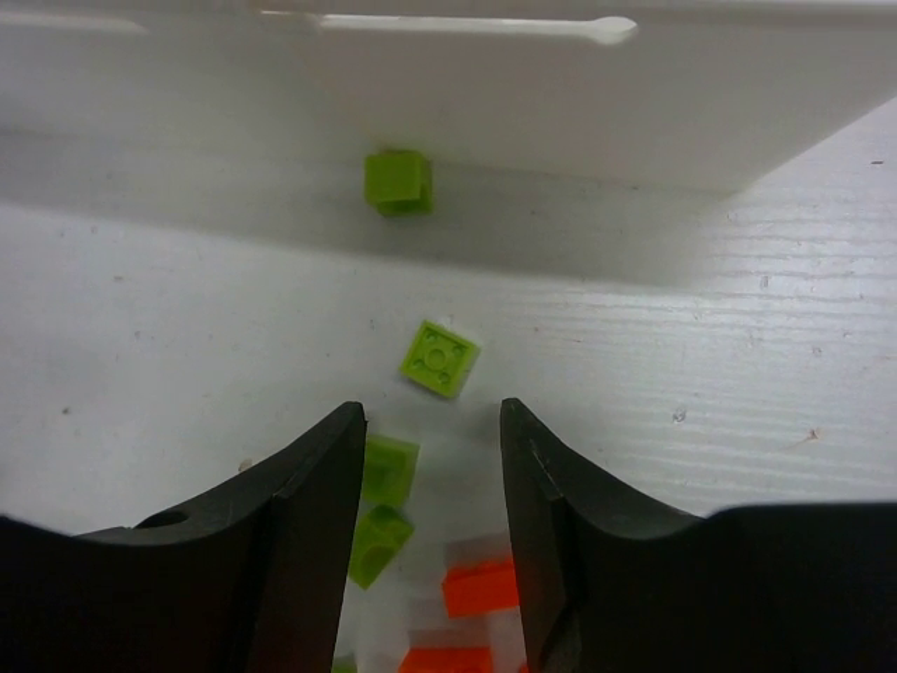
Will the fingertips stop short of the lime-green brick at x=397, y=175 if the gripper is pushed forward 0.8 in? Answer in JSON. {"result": true}
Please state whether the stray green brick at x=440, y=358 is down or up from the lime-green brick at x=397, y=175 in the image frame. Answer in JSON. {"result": "down"}
